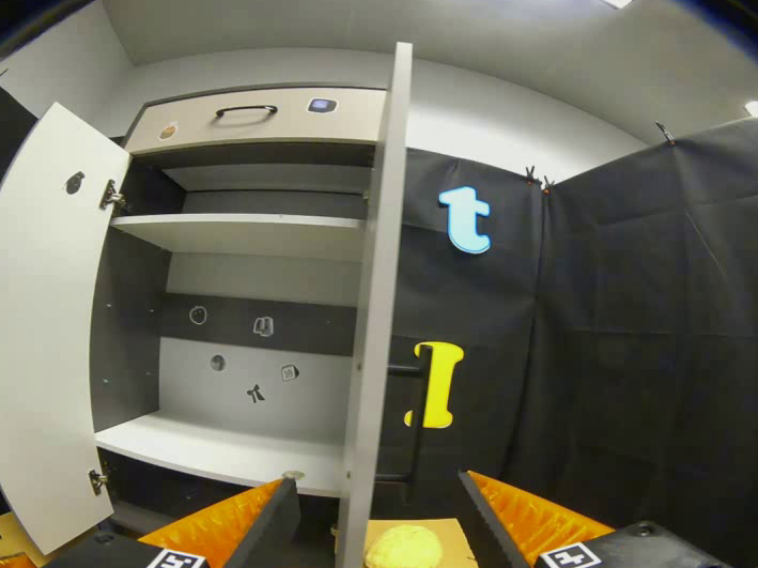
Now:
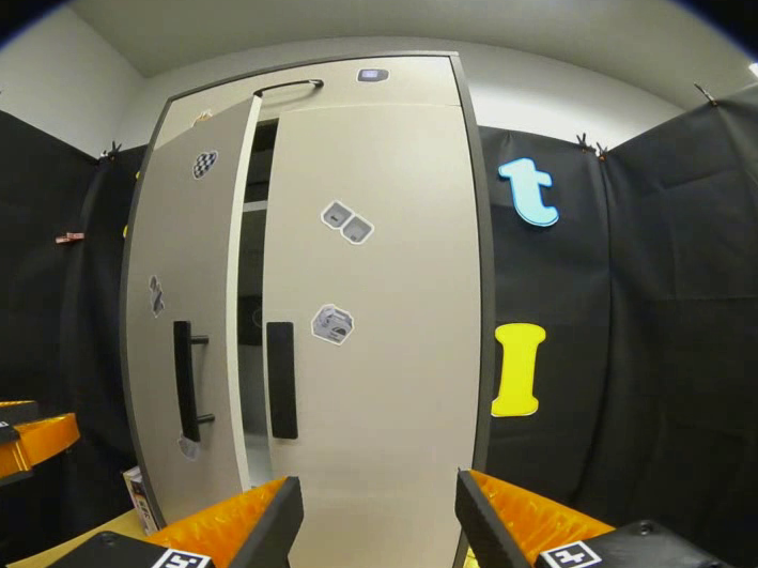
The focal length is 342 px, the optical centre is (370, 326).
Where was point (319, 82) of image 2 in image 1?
[273, 108]
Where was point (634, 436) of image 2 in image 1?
[547, 455]
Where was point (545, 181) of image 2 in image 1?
[483, 210]
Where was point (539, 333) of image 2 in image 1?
[457, 352]
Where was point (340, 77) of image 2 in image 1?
[293, 105]
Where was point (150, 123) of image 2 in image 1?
[126, 122]
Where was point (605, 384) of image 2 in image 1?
[521, 404]
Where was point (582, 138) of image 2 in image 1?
[530, 170]
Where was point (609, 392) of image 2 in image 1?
[524, 412]
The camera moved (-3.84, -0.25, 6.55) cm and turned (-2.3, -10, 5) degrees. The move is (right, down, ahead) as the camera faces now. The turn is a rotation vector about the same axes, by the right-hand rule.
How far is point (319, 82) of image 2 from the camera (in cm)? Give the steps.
Match in image 1: (273, 108)
Lens distortion: too large to triangulate
Estimated depth ≈ 39.8 cm
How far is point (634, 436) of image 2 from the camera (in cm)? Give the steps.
Match in image 1: (547, 455)
Lens distortion: too large to triangulate
Estimated depth ≈ 74.4 cm
